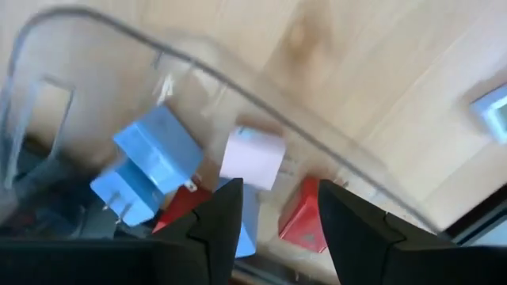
To get to the blue block at (155,142) in this view, which way must the pink charger block at (256,147) slide, left or right?
(A) left (B) right
-> A
Horizontally in the photo, is the path from the blue block at (155,142) to the red block at (299,226) to the right or to the left?
(A) right (B) left
-> A
On screen, must the blue block at (155,142) move down or up to reach the red block at (299,226)?
(A) down (B) up
-> A
